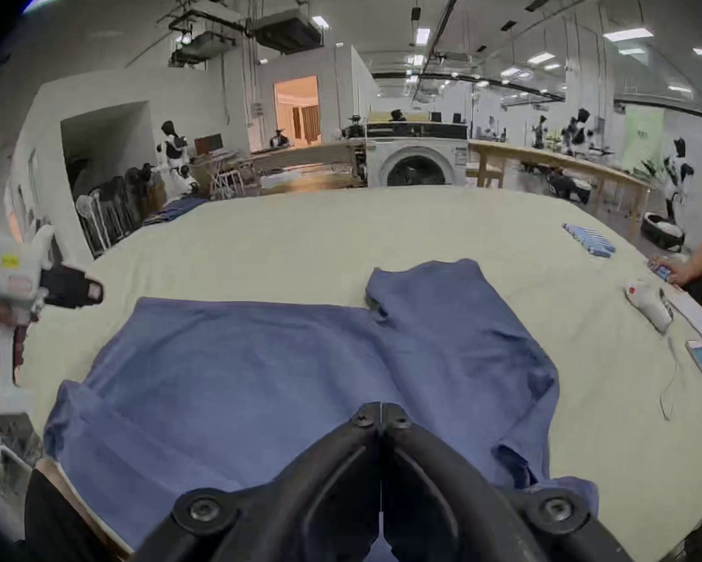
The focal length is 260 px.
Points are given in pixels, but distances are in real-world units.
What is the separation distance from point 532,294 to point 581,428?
0.222 m

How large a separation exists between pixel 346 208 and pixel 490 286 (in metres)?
0.516

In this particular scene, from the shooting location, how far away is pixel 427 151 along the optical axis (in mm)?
1276

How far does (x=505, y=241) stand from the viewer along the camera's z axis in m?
0.481

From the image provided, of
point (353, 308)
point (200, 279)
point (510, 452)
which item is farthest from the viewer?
point (200, 279)

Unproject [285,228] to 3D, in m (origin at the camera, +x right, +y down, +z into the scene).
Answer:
(-0.171, -0.134, 0.638)

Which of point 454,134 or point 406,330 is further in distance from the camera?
point 454,134

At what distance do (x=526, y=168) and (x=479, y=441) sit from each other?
676.1 cm

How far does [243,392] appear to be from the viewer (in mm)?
235

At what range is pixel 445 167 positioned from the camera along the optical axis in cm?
131.3

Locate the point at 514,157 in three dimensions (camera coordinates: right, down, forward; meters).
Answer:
(0.940, -0.751, 1.184)

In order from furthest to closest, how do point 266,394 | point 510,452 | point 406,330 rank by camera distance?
point 406,330
point 266,394
point 510,452

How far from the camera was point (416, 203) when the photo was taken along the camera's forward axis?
0.748 m

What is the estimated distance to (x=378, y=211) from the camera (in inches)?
27.39

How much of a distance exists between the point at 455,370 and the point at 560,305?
8.81 inches

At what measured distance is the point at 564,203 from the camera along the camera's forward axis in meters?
0.778

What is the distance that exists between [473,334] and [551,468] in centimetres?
17.0

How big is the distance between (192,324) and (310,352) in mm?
197

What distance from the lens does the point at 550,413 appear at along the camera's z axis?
0.520 ft

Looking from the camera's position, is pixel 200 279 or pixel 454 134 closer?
pixel 200 279

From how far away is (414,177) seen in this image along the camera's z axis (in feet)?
4.590

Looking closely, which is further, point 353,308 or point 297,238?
point 297,238

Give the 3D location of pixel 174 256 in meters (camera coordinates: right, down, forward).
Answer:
(-0.472, -0.069, 0.582)
